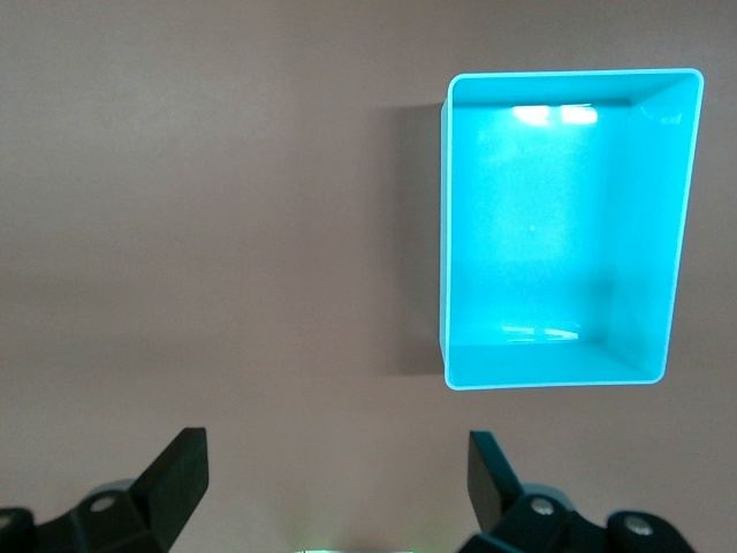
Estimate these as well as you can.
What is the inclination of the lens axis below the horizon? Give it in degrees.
~77 degrees.
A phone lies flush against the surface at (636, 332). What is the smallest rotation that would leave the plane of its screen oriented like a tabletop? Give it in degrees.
~87 degrees.
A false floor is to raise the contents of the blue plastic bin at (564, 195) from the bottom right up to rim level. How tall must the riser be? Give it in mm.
~100 mm.
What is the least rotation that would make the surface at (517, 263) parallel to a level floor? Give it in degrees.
~1 degree.
